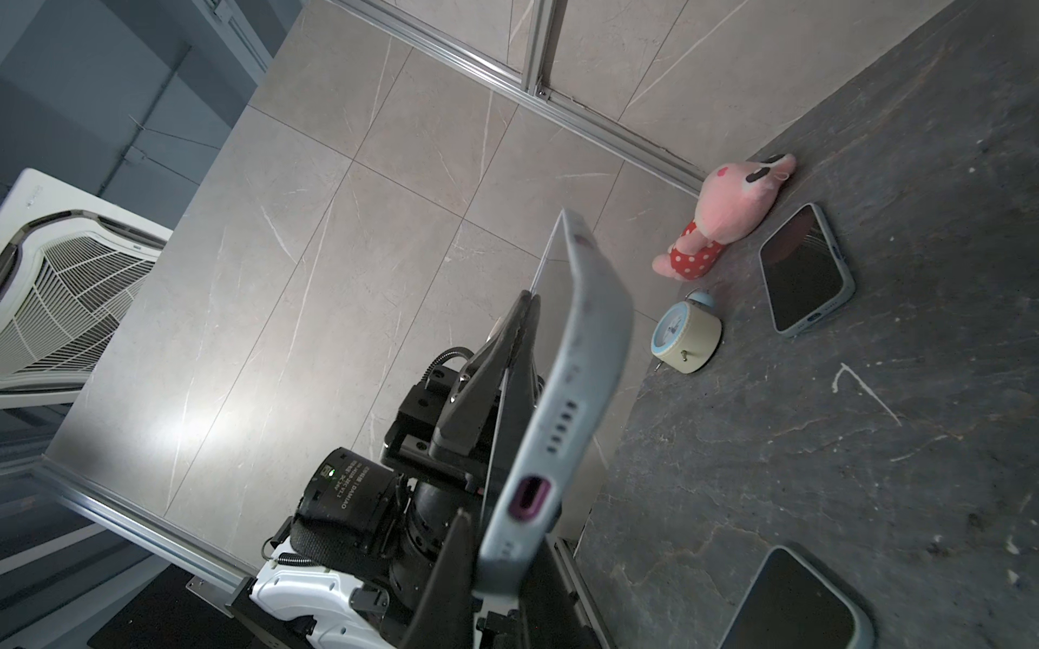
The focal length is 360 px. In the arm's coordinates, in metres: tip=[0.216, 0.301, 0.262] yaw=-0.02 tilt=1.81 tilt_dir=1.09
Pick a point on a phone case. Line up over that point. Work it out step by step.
Phone case: at (846, 293)
Going straight down, the gripper lands: below the image
Error right in the image ≈ 0.225 m
Error up in the image ≈ 0.220 m
Image right, in the arm's axes = (cos(yaw), sin(yaw)) = (cos(-0.02), sin(-0.02)) = (1.000, -0.020)
Image up, in the arm's axes = (-sin(yaw), cos(yaw)) = (0.020, 1.000)
Move = error right × image right + error up × image up = 0.225 × (1.000, -0.020) + 0.220 × (0.020, 1.000) = (0.229, 0.215) m
Target = tip + move = (0.216, 0.301) + (0.229, 0.215) = (0.445, 0.516) m
Distance to move = √(0.229² + 0.215²) = 0.314 m
Lined up before the move (within 0.02 m)? 0.314 ≥ 0.02, so no
